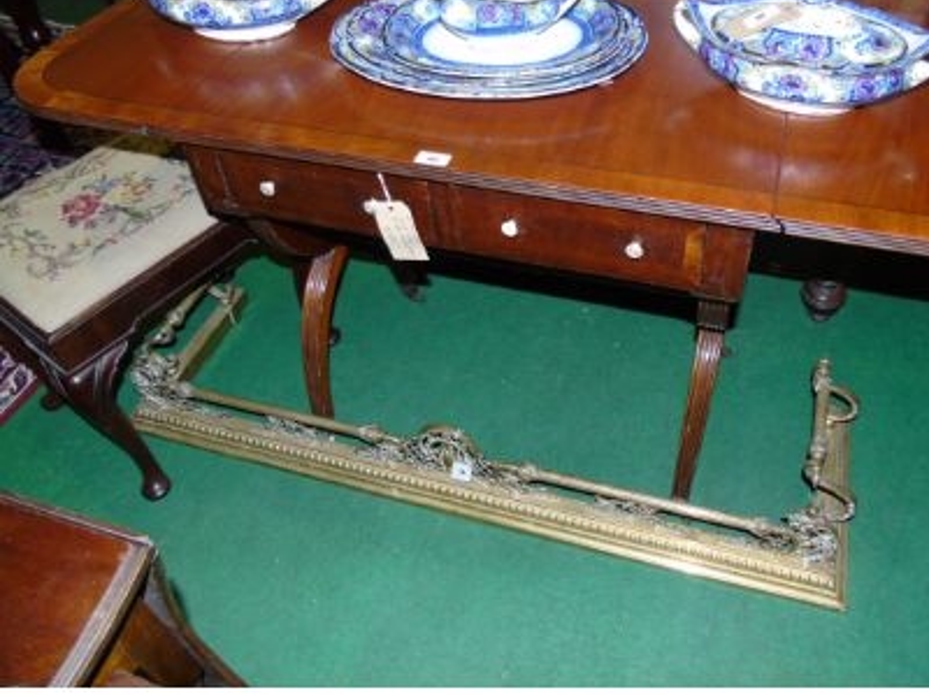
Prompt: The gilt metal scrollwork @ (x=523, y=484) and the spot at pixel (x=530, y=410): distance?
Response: Roughly 0.8 ft.

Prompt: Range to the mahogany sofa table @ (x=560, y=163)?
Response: Close to 4.0 ft.

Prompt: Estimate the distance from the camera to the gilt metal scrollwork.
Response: Roughly 5.6 ft from the viewpoint.

